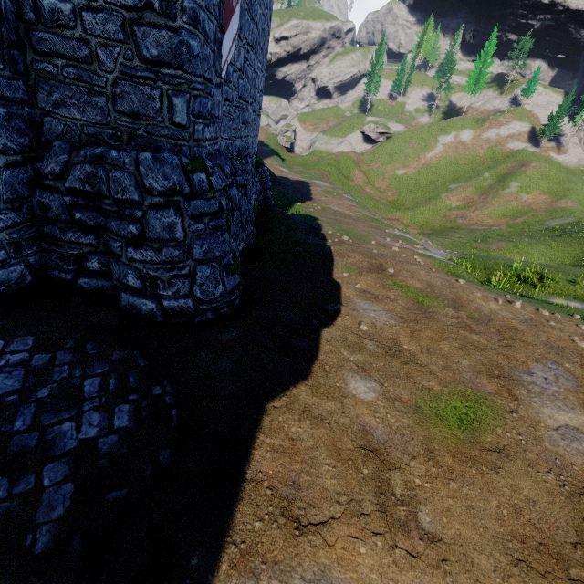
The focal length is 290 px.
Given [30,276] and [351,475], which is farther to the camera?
[30,276]

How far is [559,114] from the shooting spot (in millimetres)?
56469

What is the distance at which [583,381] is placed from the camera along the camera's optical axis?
629cm

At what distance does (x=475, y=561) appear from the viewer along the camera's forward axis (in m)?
3.06

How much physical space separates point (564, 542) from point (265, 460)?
366cm

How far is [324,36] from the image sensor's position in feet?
248

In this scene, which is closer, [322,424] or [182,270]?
[322,424]

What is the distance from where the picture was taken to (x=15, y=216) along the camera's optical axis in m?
5.14

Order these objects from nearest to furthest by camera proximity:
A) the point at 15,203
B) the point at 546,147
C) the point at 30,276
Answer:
1. the point at 15,203
2. the point at 30,276
3. the point at 546,147

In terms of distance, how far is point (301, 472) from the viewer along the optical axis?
3.48 m

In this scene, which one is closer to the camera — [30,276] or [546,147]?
[30,276]

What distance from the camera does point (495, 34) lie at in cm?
6144

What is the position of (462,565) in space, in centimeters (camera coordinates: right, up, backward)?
(175, -281, -301)

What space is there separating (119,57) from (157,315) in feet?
14.1

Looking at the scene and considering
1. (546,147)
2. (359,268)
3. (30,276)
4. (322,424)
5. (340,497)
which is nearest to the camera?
(340,497)

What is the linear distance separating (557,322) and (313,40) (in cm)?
9363

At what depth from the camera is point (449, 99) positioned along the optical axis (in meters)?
79.2

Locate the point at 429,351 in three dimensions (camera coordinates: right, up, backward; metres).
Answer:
(2.95, -1.28, -6.28)

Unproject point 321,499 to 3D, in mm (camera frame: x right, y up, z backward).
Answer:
(331, -2317, -3260)

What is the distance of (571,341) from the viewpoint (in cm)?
777

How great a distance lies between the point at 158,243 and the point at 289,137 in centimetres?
7358

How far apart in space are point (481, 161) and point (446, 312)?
6993 centimetres

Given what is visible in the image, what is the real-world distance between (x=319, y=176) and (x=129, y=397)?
51306 mm
